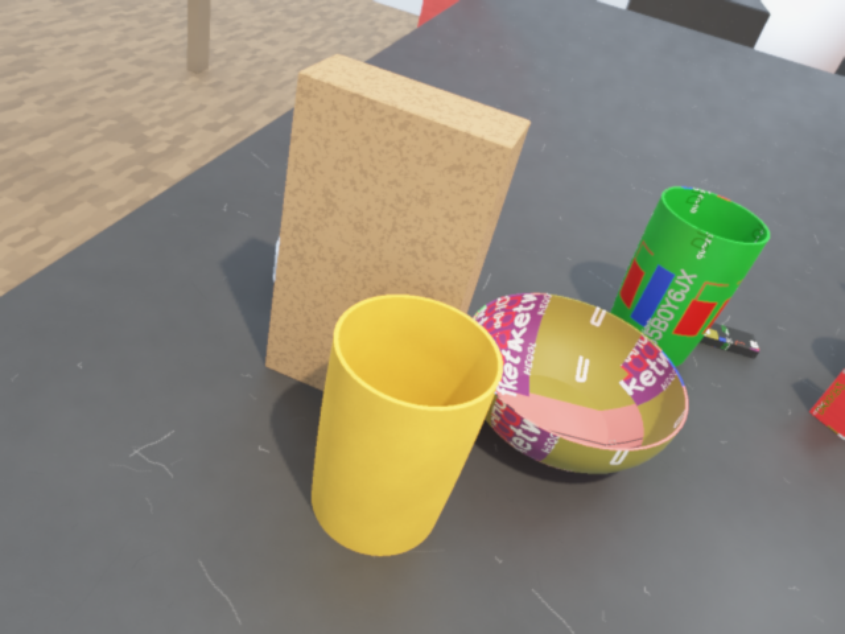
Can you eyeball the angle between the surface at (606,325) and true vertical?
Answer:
6°.
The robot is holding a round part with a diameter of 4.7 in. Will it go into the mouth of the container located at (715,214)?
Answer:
Nope.
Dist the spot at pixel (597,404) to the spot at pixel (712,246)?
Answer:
5.0 in.
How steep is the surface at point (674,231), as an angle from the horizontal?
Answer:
90°.
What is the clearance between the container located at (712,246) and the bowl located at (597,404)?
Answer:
1.5 in.
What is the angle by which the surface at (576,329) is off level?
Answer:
69°.
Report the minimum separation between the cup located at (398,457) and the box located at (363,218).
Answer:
0.7 in.
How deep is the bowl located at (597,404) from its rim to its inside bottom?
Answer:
1.8 in.
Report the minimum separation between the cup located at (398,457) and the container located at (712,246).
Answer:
8.0 in.
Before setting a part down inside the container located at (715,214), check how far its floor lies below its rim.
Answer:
4.2 in.
